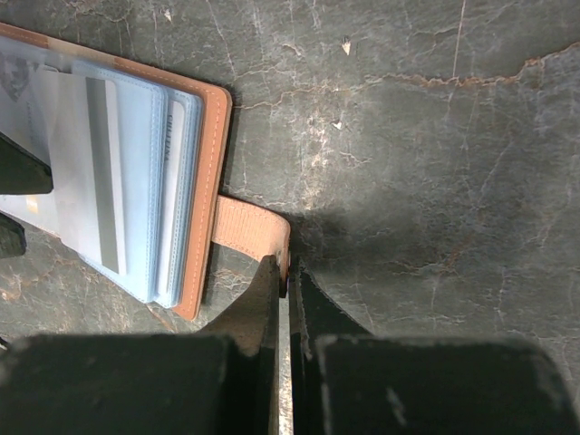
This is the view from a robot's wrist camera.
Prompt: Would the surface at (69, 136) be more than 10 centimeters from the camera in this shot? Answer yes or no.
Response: yes

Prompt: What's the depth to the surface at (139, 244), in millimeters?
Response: 170 millimeters

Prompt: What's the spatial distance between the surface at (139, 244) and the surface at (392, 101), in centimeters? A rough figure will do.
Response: 12 centimeters

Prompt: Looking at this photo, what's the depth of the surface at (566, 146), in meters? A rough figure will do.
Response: 0.10 meters

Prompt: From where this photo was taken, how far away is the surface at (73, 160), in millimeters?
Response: 177 millimeters

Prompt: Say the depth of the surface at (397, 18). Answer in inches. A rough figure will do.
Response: 4 inches

